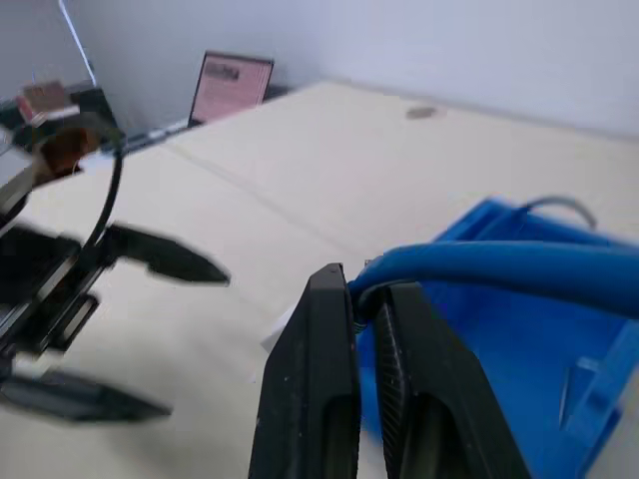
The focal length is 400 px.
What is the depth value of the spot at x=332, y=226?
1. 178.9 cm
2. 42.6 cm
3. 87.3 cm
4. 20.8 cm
2
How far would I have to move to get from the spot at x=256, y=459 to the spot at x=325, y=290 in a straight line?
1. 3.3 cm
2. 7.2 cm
1
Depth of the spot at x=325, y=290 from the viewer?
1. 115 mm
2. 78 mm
2
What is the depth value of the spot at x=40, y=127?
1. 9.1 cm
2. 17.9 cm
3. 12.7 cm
2
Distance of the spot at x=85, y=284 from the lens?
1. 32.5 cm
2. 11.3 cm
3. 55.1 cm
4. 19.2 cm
4
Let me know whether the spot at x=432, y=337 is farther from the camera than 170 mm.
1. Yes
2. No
2
